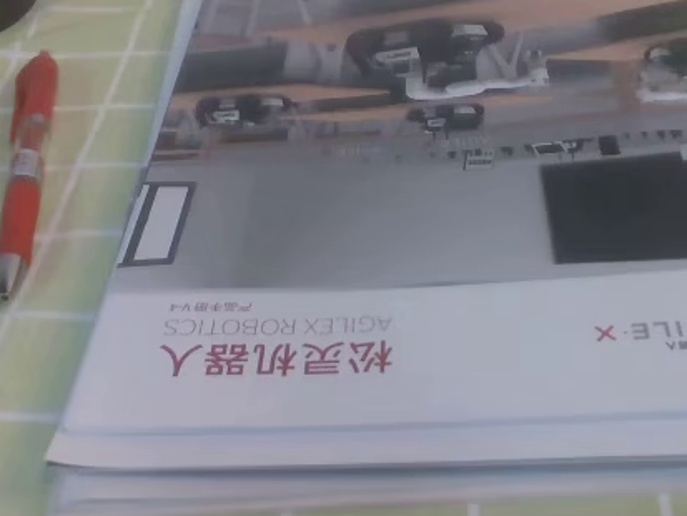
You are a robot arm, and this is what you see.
(1) Which is closer: the spot at (602, 138), the spot at (271, 335)?
Solution: spot at (271, 335)
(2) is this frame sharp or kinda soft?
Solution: Kinda soft and hazy
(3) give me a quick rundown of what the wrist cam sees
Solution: A printed AgileX Robotics brochure takes up most of the view, with pictures of robotic equipment on its cover. A red pen lies to its left, and both are on a green and yellow cloth with pale grid lines. Part of a dark object shows in the top left corner.
(4) Under 0.2m from the camera, the brochures at (464, 225)?
Solution: no
(5) Say the depth of the spot at (178, 320). Use metres. Number only.
Solution: 0.292
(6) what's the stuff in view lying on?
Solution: It's lying on a green and yellow surface with a pale grid pattern.
(7) Checking: how far is the spot at (271, 335) from the brochures at (464, 225) in metres? Number only.
Solution: 0.071
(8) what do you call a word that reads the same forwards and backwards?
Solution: A palindrome
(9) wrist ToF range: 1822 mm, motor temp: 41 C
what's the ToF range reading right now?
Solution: The wrist ToF range reads 1822 mm.
